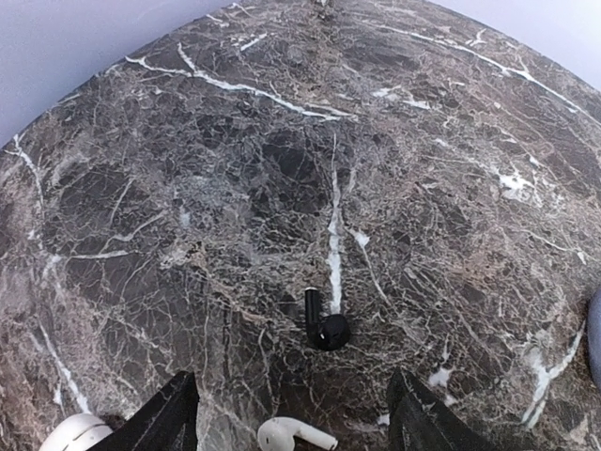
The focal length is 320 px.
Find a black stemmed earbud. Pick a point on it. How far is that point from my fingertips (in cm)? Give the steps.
Where the fingertips would meet: pixel (292, 389), depth ~ 9.4 cm
Black stemmed earbud: pixel (329, 334), depth ~ 13.4 cm
Forward = object depth - fingertip depth = 13.4 - 9.4 = 4.0 cm
Right of the fingertips ~ 1.6 cm
Down from the fingertips ~ -0.5 cm
Total distance = sqrt(forward**2 + right**2 + down**2) = sqrt(4.0**2 + 1.6**2 + (-0.5)**2) = 4.3 cm
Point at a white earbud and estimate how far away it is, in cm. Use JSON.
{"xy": [276, 434], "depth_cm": 11.5}
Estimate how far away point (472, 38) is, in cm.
27.0
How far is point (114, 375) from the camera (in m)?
0.134
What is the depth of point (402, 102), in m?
0.215
